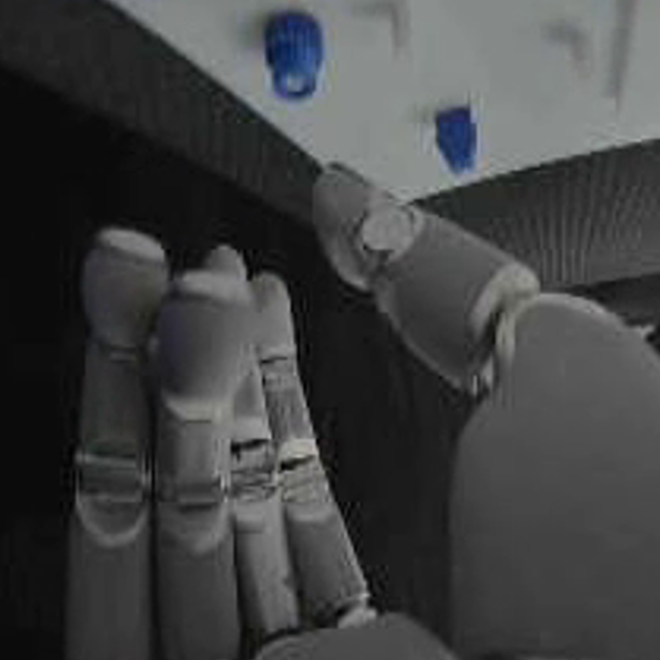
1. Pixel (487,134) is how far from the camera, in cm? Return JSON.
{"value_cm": 21.8}
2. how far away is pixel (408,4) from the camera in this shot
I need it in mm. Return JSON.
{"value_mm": 138}
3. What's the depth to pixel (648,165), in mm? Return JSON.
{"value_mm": 240}
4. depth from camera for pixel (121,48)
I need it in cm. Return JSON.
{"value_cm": 14.5}
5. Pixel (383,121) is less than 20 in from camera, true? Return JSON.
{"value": true}
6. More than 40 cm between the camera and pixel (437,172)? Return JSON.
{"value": false}
